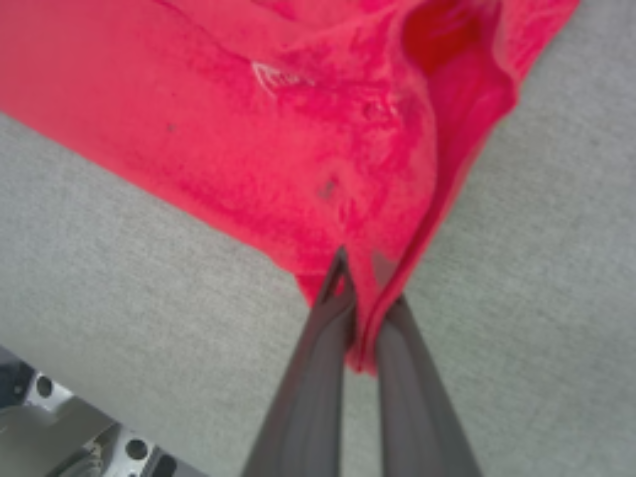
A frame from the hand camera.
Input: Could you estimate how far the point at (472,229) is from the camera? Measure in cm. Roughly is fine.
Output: 13 cm
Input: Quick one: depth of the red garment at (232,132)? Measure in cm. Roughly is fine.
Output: 14 cm
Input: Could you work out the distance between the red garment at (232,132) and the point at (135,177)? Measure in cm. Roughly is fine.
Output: 5 cm
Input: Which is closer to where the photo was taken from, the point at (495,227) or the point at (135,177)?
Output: The point at (495,227)
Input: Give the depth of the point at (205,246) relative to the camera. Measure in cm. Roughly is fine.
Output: 15 cm
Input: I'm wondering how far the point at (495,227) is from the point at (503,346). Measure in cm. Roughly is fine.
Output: 5 cm
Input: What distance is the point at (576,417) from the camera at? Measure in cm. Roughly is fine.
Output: 12 cm
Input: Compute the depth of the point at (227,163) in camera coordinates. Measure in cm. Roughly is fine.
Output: 14 cm
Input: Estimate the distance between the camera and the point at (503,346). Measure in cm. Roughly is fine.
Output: 13 cm
